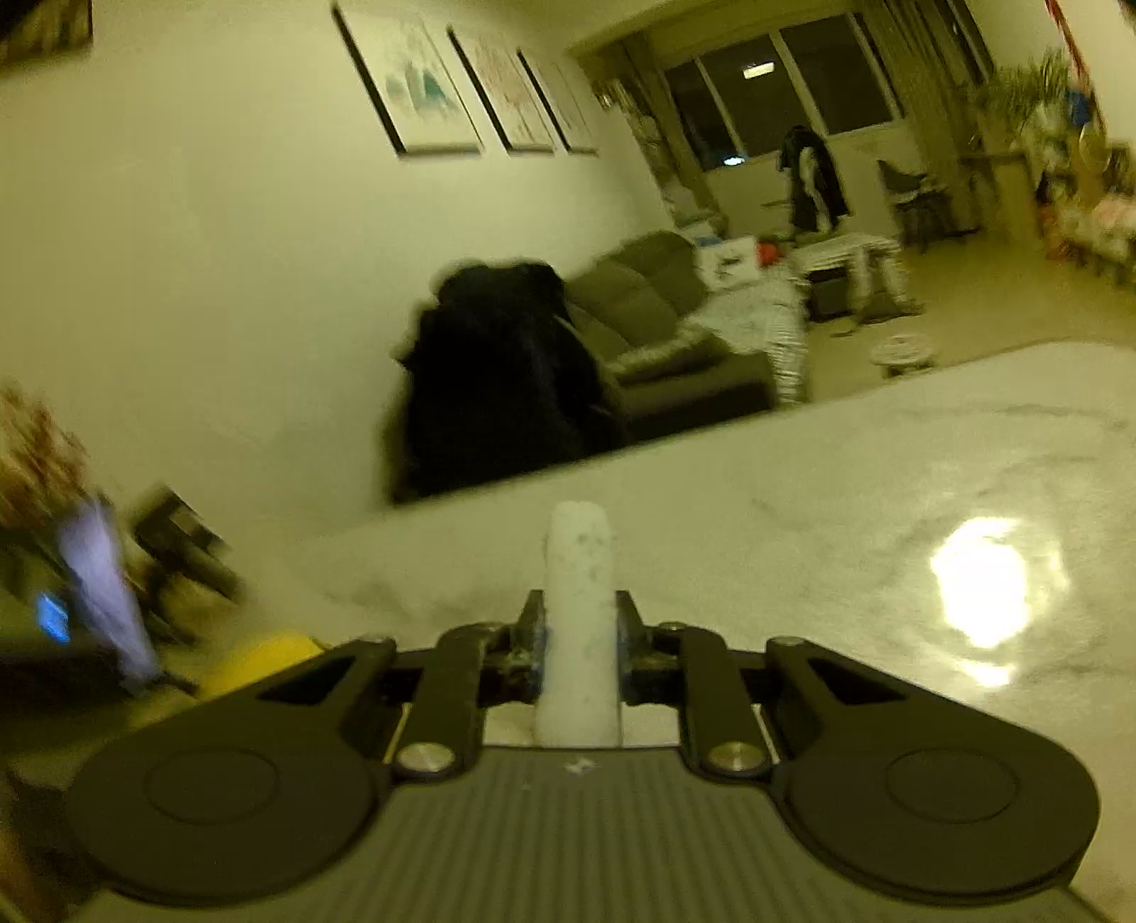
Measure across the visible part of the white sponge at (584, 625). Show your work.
Real size: about 1.3 cm
Opposite edges: (545, 625), (617, 625)
Apparent size = 617 - 545 = 72 px
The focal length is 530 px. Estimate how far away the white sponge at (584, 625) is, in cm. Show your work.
Distance = focal length * real size / apparent size = 530 * 1.3 / 72 = 9.6 cm
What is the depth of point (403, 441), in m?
1.139
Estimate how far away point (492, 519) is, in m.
0.387
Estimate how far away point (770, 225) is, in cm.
405.2
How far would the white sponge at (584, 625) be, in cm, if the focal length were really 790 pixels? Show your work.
Distance = focal length * real size / apparent size = 790 * 1.3 / 72 = 14.3 cm
